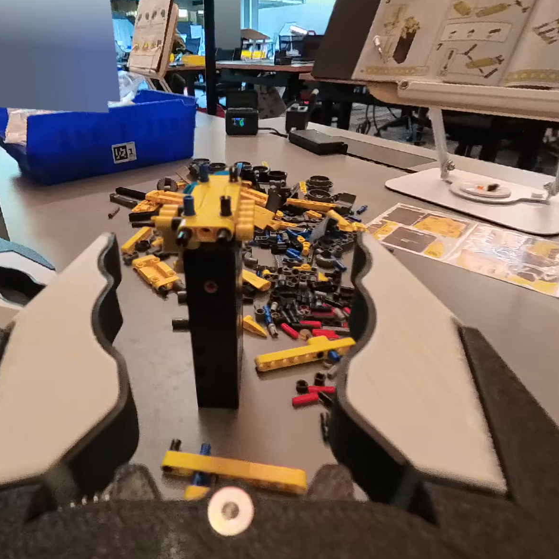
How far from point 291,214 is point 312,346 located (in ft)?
0.785

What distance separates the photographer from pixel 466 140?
2321 mm

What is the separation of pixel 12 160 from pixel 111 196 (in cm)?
32.3

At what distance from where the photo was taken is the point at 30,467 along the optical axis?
0.058 metres

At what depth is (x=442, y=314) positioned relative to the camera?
3.87 inches

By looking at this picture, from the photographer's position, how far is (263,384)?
242 mm

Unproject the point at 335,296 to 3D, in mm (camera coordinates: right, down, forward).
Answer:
(44, 13, 322)

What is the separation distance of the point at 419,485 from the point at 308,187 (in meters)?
0.513

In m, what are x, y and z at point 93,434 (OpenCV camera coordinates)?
(-0.032, 0.026, 0.063)

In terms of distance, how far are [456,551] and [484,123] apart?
240.9cm

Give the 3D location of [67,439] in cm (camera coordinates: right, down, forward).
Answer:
(-3.6, 2.7, 6.2)

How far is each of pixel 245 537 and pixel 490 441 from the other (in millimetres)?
45

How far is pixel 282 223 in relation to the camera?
16.96 inches

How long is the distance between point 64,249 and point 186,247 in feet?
0.925

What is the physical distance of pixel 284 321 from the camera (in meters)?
0.291

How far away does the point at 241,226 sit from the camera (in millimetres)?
164

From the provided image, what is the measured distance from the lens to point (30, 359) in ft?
0.248

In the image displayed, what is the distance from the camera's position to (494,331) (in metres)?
0.303
